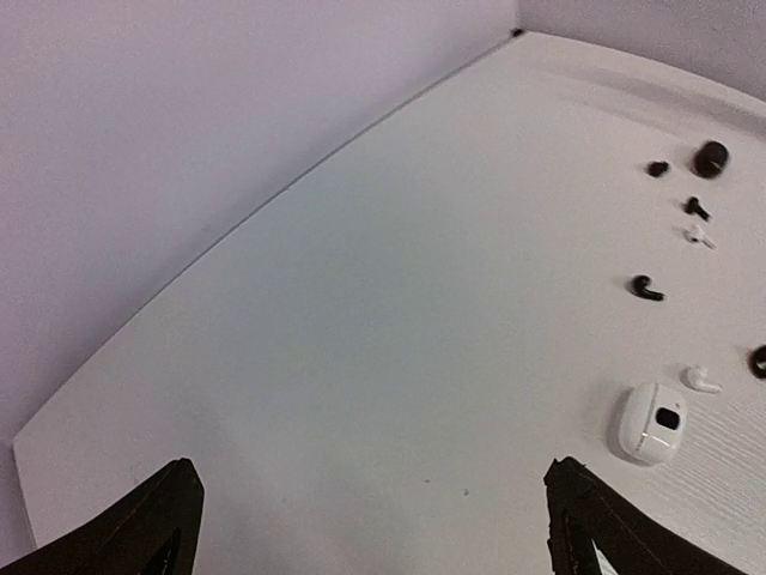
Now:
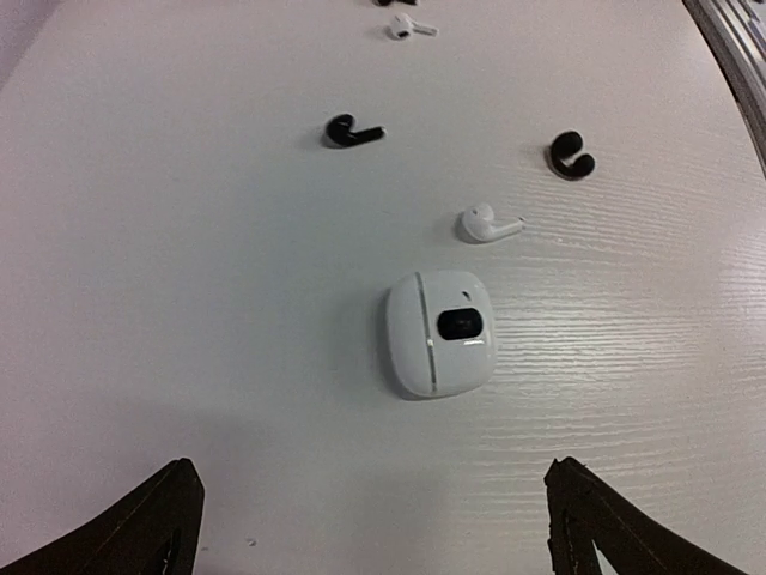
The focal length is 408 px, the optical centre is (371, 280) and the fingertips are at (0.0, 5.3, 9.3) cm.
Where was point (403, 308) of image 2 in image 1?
[640, 397]
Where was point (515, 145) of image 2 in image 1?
[734, 341]
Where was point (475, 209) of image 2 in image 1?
[698, 366]
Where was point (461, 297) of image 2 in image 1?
[673, 405]
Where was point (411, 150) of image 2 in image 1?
[675, 315]
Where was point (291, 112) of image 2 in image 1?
[613, 258]
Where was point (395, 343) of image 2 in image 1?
[626, 416]
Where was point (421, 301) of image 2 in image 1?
[652, 398]
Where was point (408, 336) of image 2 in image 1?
[635, 415]
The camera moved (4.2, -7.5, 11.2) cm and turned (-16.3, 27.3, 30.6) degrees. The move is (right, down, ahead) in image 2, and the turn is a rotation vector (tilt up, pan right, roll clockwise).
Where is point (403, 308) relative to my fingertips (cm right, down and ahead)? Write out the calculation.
In image 1: (640, 397)
Lens distortion: large, but it mostly cancels out here
With the camera's turn undone = (640, 397) rotated by (16.3, -27.3, -30.6) degrees = (410, 191)
Shift in y = 191 - 308 = -117 px
Pixels from centre = 191 - 280 = -89 px
Depth = (focal length × move down - pixels from centre × move ahead) / shift = (408 × (-7.5) - (-89) × 11.2) / (-117) = (-3060 - (-996.8)) / (-117) = -2063.2 / (-117) = 17.6 cm
Right of the camera = (x - centre x) × depth / focal length = (403 - 371) × 17.6 / 408 = 1.4 cm
Down from the camera = (y - centre y) × depth / focal length = (308 - 280) × 17.6 / 408 = 1.2 cm
Offset = (right, down, depth) - fingertips = (1.4, 1.2, 17.6) - (0.0, 5.3, 9.3) = (1.4, -4.1, 8.3) cm
Is that point where the fingertips would close? no
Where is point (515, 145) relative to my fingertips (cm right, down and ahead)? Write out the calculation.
In image 1: (734, 341)
Lens distortion: too large to triangulate
Estimated depth ≈ 20.9 cm
Right of the camera ≈ 8.0 cm
Down from the camera ≈ -7.5 cm
Offset = (right, down, depth) - fingertips = (8.0, -7.5, 20.9) - (0.0, 5.3, 9.3) = (8.0, -12.8, 11.6) cm
Is that point where the fingertips would close? no
